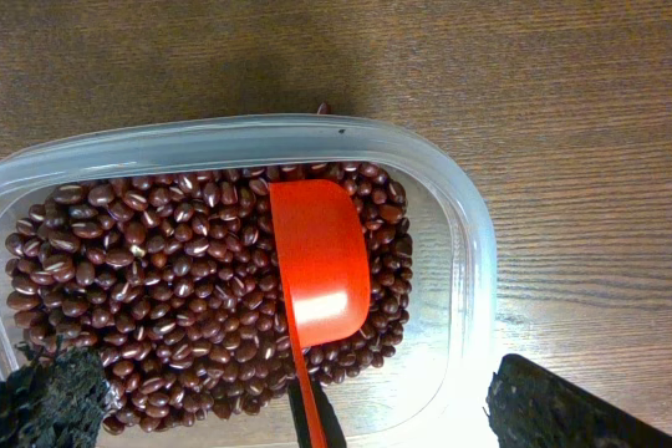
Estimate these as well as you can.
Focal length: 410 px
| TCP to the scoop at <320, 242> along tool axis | 42 mm |
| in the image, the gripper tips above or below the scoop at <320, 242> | below |
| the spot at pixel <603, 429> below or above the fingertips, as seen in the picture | below |
